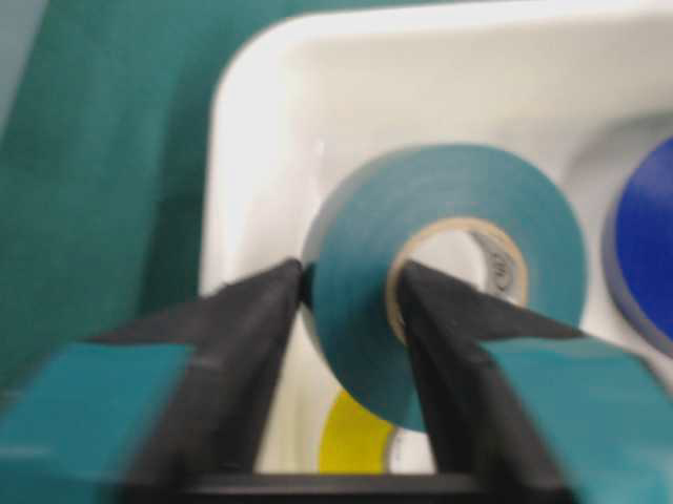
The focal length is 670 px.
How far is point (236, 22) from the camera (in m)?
0.254
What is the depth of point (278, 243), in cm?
21.2
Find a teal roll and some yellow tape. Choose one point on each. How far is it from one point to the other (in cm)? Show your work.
Teal roll: at (410, 189), depth ≈ 14.1 cm
Yellow tape: at (353, 445), depth ≈ 18.9 cm
Difference in the image plane ≈ 6.9 cm
Depth difference = 18.9 - 14.1 = 4.8 cm
Total distance = √(difference in the image plane² + depth difference²) = √(6.9² + 4.8²) = 8.4 cm
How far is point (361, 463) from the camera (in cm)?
18.8
